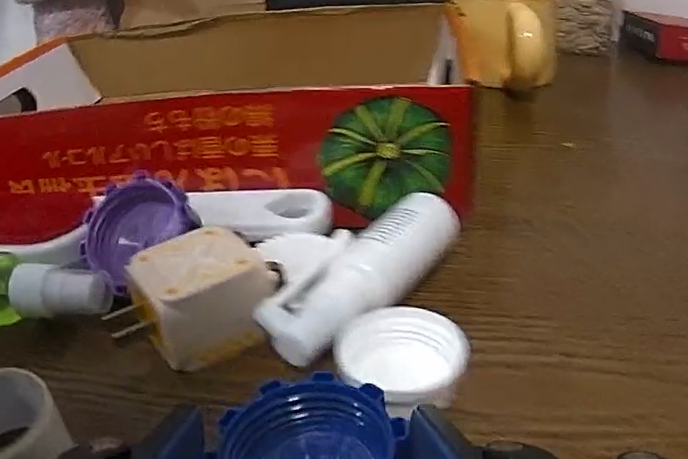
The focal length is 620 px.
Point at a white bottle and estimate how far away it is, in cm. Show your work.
Location: (405, 243)
Edges: (342, 251), (383, 305)
Size in pixels = sqrt((383 - 342)^2 + (305 - 251)^2) = 68 px
Actual size ≈ 2.6 cm
Distance from the camera = focal length * actual size / size in pixels = 620 * 2.6 / 68 = 23.7 cm
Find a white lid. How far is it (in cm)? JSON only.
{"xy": [410, 352], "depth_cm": 19.7}
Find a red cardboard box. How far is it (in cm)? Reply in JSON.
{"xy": [354, 104], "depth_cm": 25.9}
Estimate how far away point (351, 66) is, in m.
0.471
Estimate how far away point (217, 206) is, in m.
0.282
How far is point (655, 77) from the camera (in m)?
0.492
